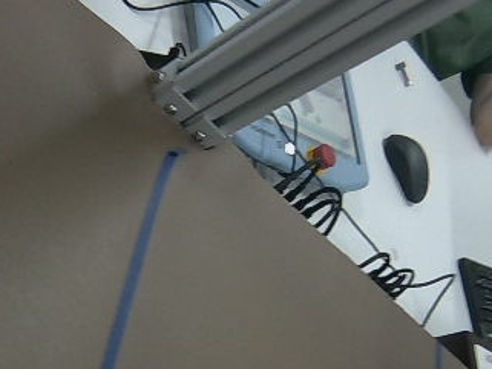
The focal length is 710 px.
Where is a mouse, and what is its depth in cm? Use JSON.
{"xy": [405, 155], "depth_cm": 104.7}
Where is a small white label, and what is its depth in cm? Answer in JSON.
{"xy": [489, 363], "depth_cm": 94.1}
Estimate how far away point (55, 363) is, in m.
0.414
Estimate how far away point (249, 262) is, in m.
0.573
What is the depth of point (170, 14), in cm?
76.3
